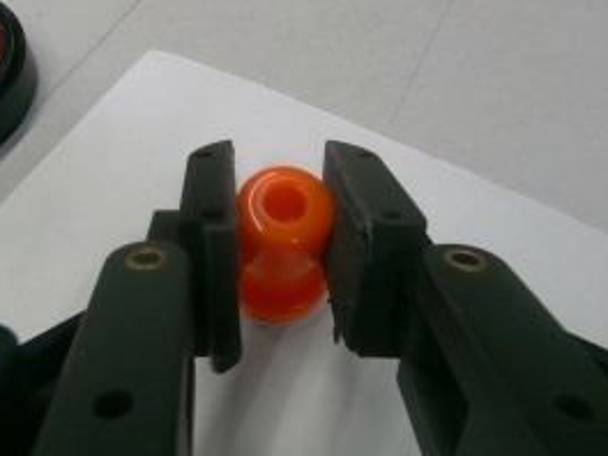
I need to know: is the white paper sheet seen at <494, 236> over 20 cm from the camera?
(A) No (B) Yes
A
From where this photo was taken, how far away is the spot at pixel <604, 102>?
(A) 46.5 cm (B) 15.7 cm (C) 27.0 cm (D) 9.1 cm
B
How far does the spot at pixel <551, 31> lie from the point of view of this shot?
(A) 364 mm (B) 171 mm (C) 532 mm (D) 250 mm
B
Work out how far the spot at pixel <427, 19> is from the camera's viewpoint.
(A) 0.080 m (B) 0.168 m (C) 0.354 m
B
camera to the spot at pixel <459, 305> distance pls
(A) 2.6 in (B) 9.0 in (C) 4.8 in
A
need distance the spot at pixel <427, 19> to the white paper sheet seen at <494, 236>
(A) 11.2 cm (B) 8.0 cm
B
